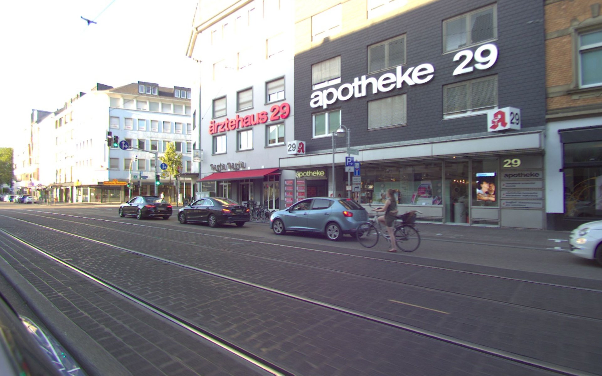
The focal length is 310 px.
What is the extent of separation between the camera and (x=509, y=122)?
11853 millimetres

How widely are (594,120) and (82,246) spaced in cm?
1748

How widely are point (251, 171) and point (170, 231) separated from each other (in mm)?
11158

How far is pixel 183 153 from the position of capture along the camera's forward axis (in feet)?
170

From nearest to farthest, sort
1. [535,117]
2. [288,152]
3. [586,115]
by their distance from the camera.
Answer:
[586,115]
[535,117]
[288,152]

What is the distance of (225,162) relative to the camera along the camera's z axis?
25.8 meters

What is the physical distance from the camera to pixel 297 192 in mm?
20634

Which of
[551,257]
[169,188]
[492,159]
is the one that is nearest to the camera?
[551,257]

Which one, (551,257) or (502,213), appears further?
(502,213)

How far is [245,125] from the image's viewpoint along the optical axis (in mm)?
24100

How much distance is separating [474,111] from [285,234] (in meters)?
10.0

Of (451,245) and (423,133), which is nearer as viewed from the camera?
(451,245)

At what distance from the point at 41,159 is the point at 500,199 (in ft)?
289

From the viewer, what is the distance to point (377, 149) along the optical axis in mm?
15243

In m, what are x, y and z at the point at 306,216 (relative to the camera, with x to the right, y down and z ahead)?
(0.35, 1.00, 10.81)

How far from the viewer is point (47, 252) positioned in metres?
7.84

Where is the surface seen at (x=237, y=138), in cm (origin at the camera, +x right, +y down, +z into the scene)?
(-471, -373, 2489)

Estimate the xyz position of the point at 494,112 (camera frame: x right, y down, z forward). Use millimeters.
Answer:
(7800, -2867, 12286)

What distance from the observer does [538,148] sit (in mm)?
11152

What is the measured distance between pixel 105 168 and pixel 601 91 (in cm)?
5340

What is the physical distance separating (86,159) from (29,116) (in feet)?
141

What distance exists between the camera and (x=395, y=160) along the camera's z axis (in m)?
14.6
